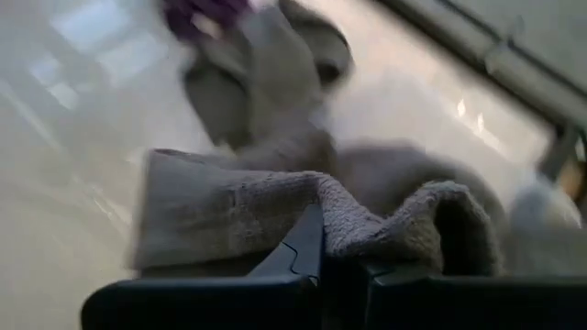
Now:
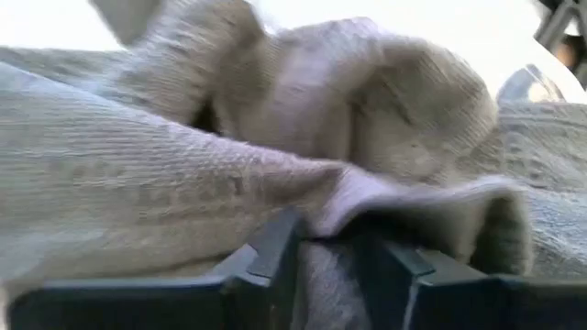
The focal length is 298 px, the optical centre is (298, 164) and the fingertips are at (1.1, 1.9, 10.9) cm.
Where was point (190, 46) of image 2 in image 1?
[287, 152]
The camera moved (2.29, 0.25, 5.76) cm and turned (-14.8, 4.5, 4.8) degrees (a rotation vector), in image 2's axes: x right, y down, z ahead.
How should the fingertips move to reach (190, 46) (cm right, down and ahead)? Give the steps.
Match in image 1: (287, 152)
Lens distortion: small
With the camera's turn undone = (287, 152) rotated by (14.8, -4.5, -4.8) degrees = (258, 74)
Disparity in x = 258 - 190 = 68 px
Pixels from centre = 258 - 298 = -40 px
Depth = (focal length * move right - pixels from centre * move ahead) / disparity = (298 * 2.29 - (-40) * 5.76) / 68 = (682.42 - (-230.4)) / 68 = 912.82 / 68 = 13.4 cm
Right of the camera = (x - centre x) * depth / focal length = (190 - 298) * 13.4 / 298 = -4.9 cm
Down from the camera = (y - centre y) * depth / focal length = (46 - 164) * 13.4 / 298 = -5.3 cm
Offset = (right, down, depth) - fingertips = (-4.9, -5.3, 13.4) - (1.1, 1.9, 10.9) = (-6.0, -7.2, 2.5) cm
Would the fingertips close on that exact spot? no
